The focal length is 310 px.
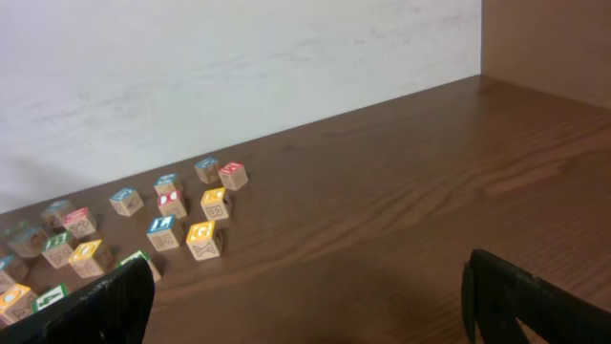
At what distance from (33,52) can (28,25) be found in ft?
0.123

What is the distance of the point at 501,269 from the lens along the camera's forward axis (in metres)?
0.080

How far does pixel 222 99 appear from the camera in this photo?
575 mm

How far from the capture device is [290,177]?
0.474 m

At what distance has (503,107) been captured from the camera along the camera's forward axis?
527 millimetres

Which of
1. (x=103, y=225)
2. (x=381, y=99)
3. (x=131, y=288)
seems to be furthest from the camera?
(x=381, y=99)

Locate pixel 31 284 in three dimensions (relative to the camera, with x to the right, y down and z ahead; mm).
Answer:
(-336, 141, 382)

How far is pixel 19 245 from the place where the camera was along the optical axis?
0.417 m

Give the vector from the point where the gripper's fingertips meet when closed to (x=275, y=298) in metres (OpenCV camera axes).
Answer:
(-0.025, 0.086, 0.198)

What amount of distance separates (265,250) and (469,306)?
0.903 feet

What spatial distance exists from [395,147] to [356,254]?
0.225 m

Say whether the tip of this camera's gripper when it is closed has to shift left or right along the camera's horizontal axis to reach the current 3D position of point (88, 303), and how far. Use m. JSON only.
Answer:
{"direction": "left", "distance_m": 0.047}

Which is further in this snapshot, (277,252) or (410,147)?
(410,147)

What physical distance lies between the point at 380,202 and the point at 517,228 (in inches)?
5.58

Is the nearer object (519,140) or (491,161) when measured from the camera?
(491,161)

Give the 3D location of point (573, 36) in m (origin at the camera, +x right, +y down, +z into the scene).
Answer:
(0.419, -0.207, 0.475)

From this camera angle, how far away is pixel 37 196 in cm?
57.3

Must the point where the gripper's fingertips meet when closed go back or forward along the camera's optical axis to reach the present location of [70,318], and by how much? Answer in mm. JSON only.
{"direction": "back", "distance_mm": 33}

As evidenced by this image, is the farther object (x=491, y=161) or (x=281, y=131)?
(x=281, y=131)

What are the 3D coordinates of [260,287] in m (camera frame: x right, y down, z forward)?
(-0.042, 0.116, 0.307)

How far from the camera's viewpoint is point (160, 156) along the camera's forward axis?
595mm

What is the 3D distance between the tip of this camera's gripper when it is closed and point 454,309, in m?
0.212

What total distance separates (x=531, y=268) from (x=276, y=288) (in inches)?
8.98

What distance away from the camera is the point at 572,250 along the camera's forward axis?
0.271m

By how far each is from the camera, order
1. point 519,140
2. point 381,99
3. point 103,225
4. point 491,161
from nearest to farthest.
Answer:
point 491,161
point 519,140
point 103,225
point 381,99

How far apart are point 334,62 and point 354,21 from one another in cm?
8.0

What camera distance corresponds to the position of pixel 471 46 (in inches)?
25.31
